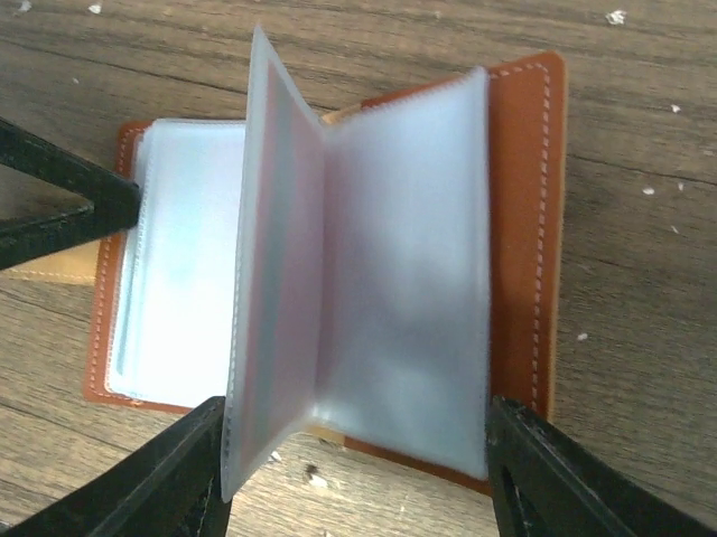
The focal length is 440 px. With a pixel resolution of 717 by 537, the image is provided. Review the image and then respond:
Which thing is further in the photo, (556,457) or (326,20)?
(326,20)

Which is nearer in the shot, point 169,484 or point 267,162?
point 169,484

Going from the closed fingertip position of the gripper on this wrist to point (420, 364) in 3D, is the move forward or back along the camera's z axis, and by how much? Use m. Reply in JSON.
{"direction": "forward", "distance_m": 0.026}

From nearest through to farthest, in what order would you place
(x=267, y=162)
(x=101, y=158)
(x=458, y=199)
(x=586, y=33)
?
(x=267, y=162)
(x=458, y=199)
(x=586, y=33)
(x=101, y=158)

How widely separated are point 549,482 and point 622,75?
0.424 feet

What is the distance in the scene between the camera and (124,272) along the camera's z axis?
153 millimetres

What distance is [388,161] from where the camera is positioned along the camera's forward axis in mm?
131

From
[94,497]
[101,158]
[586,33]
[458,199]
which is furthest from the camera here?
[101,158]

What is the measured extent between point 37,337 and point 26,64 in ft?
0.36

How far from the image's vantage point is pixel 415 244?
0.12m

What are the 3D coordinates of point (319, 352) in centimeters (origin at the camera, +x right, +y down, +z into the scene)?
(-1.1, 2.6, 13.5)

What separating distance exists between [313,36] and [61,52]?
0.10 m

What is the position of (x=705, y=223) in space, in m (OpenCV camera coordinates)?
(0.105, -0.014, 0.131)

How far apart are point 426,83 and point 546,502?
0.411ft

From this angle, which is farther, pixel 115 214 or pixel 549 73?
pixel 115 214

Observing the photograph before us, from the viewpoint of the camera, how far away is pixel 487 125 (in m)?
0.12

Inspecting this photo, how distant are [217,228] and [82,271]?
6.1 cm

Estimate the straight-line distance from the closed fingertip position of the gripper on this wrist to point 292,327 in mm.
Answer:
33

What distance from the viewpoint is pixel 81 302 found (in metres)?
0.16

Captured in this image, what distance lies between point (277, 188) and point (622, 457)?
12.7 cm

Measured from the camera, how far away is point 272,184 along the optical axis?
10.2 centimetres

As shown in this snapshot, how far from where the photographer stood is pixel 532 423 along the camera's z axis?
81mm

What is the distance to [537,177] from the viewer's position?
0.377 feet

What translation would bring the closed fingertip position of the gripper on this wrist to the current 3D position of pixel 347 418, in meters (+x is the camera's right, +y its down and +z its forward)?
(-0.004, 0.011, 0.036)

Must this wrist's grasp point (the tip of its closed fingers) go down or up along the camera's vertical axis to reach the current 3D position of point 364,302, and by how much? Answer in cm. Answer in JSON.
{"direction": "up", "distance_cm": 2.4}

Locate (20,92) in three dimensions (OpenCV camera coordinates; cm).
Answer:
(-13.6, -7.2, 17.6)

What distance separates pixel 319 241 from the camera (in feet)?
0.45
